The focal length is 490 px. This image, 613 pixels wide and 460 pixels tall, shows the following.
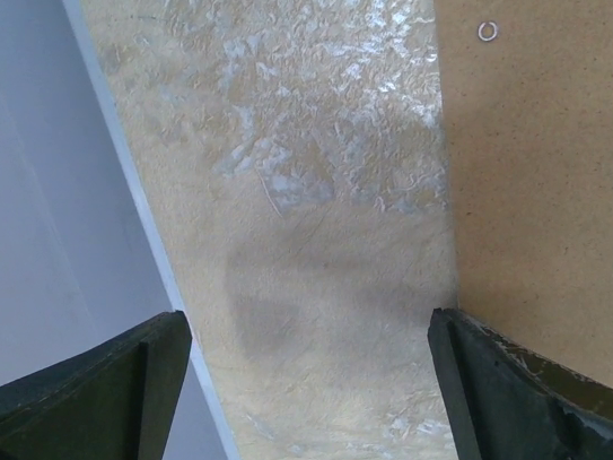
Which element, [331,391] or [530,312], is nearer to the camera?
[530,312]

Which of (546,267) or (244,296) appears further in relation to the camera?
(244,296)

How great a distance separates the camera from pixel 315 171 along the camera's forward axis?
5.92 inches

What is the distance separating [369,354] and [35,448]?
108 mm

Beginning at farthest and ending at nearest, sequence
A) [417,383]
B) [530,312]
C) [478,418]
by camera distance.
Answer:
1. [417,383]
2. [530,312]
3. [478,418]

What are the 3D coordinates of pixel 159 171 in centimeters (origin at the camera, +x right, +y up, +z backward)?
(-5.1, 2.0, -17.2)

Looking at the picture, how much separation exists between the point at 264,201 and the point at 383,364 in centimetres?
6.8

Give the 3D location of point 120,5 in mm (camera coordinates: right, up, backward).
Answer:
(-59, 71, -158)

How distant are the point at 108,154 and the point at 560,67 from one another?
0.487 ft

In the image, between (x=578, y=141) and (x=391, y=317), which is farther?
(x=391, y=317)

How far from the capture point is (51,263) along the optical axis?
191 millimetres

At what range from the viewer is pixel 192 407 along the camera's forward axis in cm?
21.6

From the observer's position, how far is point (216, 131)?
0.159m

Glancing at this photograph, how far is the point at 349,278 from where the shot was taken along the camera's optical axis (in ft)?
0.517

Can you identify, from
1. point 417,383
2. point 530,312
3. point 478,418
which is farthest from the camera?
point 417,383

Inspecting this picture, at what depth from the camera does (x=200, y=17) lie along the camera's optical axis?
14.9 cm

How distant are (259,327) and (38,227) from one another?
0.091 m

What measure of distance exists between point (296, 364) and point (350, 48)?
4.29 inches

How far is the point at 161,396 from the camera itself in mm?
128

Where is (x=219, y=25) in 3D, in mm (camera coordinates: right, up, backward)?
(-26, 61, -147)

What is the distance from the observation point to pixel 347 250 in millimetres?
155

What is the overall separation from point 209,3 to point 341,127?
2.11 inches

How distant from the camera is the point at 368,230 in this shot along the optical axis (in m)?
0.150
